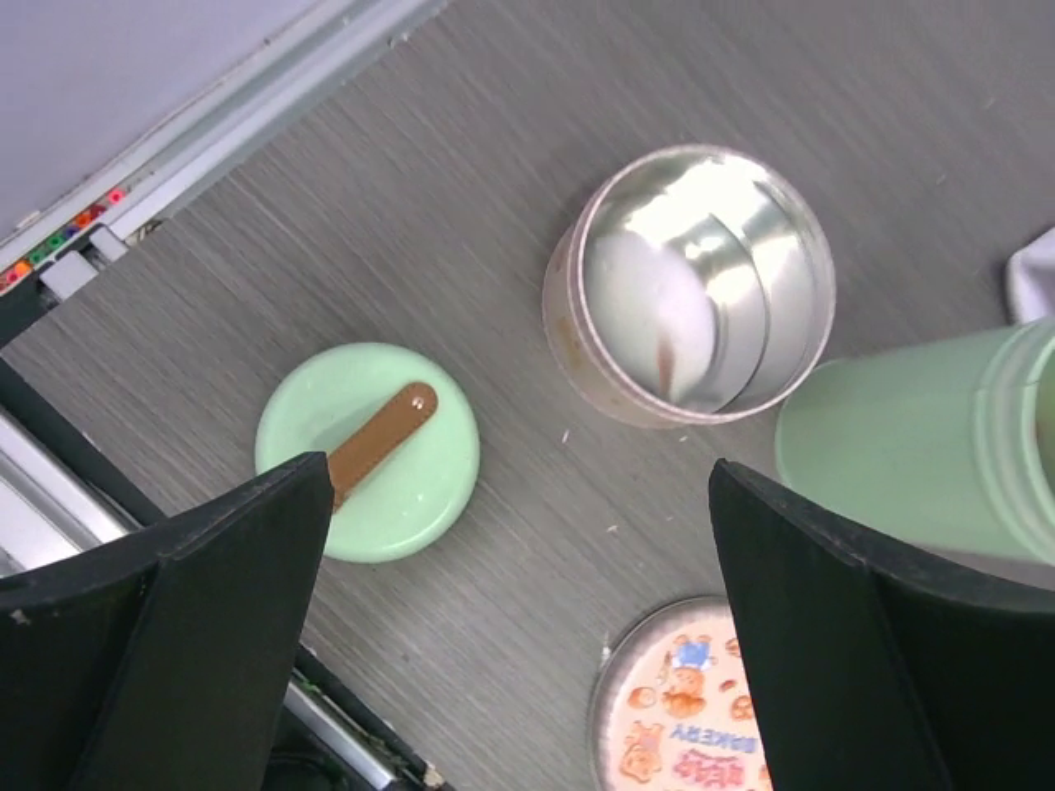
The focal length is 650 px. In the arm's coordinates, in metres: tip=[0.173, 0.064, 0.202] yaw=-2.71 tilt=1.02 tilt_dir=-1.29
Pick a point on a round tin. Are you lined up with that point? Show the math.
Round tin: at (671, 712)
Where the gripper would land if it went straight down: (440, 474)
Offset right in the picture ≈ 0.123 m
Offset up in the picture ≈ -0.124 m
Picture right, in the arm's axes = (cos(yaw), sin(yaw)) = (cos(-2.71), sin(-2.71)) = (-0.908, -0.418)
Picture up, in the arm's axes = (-sin(yaw), cos(yaw)) = (0.418, -0.908)
Move = offset right × picture right + offset up × picture up = 0.123 × (-0.908, -0.418) + (-0.124) × (0.418, -0.908) = (-0.164, 0.061) m
New position = tip + move = (0.173, 0.064) + (-0.164, 0.061) = (0.009, 0.125) m
Length of the move = √((-0.164)² + 0.061²) = 0.175 m
Lined up (within 0.02 m)? 0.175 ≥ 0.02, so no
